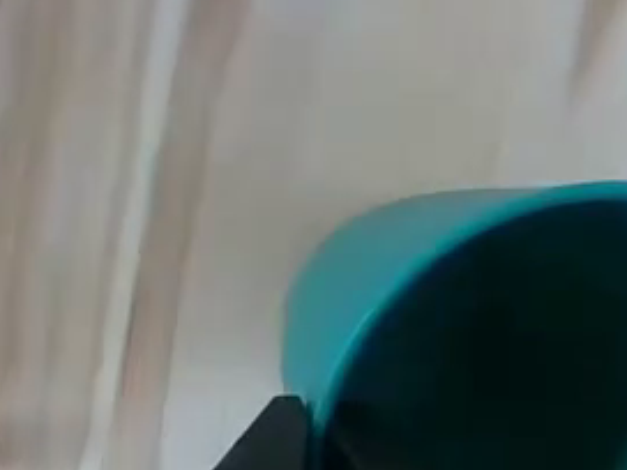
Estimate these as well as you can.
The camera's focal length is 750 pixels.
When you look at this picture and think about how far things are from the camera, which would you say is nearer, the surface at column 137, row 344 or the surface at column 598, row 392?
the surface at column 598, row 392
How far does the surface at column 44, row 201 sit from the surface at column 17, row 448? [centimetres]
Close to 6.7 centimetres.
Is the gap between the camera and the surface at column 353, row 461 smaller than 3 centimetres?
no
